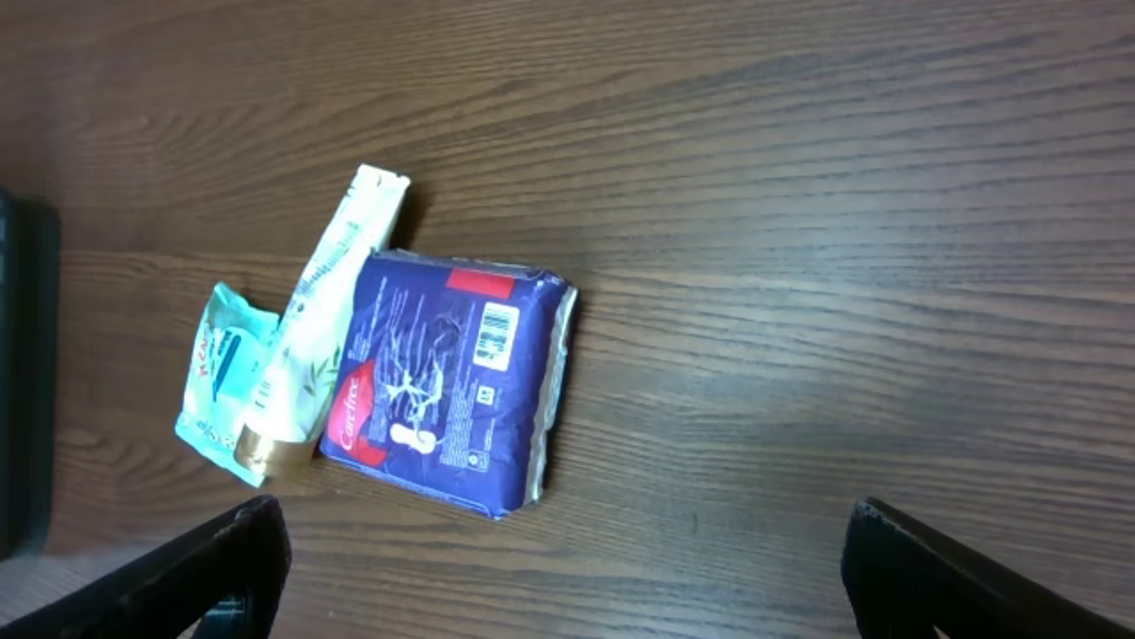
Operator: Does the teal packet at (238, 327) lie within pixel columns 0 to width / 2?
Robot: yes
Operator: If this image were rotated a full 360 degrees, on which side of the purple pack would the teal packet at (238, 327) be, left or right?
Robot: left
